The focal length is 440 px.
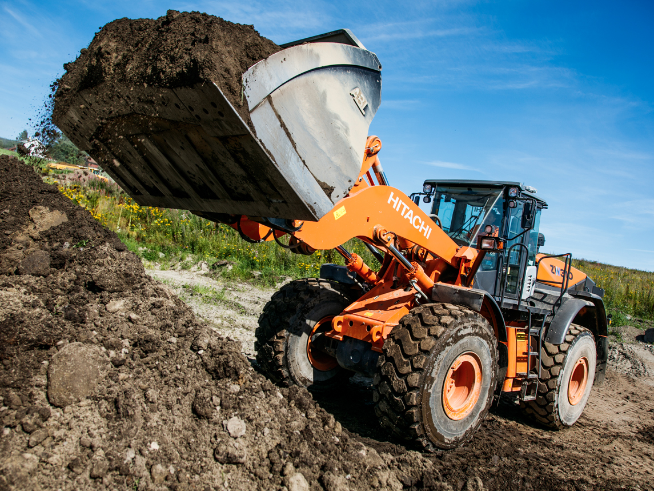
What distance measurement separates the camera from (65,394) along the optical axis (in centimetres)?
289

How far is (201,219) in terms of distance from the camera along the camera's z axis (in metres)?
13.8

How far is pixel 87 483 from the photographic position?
250 centimetres

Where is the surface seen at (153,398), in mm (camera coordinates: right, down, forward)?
(-1195, 1056, 3042)

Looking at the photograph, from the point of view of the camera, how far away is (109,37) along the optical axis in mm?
3031

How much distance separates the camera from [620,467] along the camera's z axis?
4.22 meters

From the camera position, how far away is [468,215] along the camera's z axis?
16.5 ft

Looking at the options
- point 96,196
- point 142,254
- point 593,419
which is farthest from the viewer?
point 96,196

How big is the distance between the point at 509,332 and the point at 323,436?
2.37 meters

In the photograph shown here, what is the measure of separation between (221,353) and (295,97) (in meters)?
2.06

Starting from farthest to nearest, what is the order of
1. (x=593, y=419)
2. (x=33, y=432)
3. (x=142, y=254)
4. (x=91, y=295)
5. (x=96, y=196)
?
(x=96, y=196), (x=142, y=254), (x=593, y=419), (x=91, y=295), (x=33, y=432)

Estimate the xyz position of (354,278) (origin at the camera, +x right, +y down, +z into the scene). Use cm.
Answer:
(32, 38, 508)

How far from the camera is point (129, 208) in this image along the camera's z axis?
13.4m

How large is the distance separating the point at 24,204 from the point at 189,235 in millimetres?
8885

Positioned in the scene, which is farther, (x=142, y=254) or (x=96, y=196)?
(x=96, y=196)

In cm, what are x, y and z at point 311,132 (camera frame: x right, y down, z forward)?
(-10, -74, 290)

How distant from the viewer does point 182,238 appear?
13.0 metres

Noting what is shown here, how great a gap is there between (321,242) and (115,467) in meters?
1.94

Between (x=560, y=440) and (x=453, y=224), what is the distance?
2633 mm

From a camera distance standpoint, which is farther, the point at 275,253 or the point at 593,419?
the point at 275,253

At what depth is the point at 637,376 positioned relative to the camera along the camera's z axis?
8.38 metres

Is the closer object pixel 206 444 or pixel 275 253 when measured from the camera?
pixel 206 444

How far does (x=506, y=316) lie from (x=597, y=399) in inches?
124
